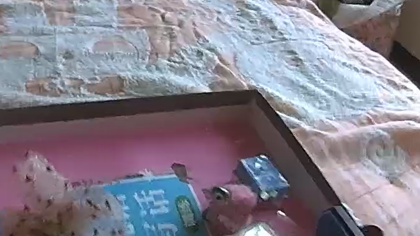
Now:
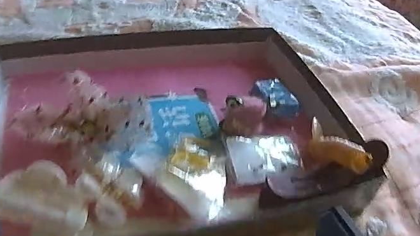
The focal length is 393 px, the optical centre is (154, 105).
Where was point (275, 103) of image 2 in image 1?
[264, 188]
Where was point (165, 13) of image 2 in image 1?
[136, 65]
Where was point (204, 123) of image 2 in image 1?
[185, 209]
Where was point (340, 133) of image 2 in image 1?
hidden
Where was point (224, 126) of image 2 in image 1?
[208, 217]
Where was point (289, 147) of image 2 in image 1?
out of view
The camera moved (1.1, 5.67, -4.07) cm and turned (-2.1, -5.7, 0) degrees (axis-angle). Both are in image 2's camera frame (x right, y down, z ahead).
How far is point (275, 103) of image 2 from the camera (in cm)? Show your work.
In image 1: (264, 188)
Lens distortion: too large to triangulate
Depth ≈ 33.2 cm
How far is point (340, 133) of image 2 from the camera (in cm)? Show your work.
In image 1: hidden, so can't triangulate
Depth ≈ 31.3 cm
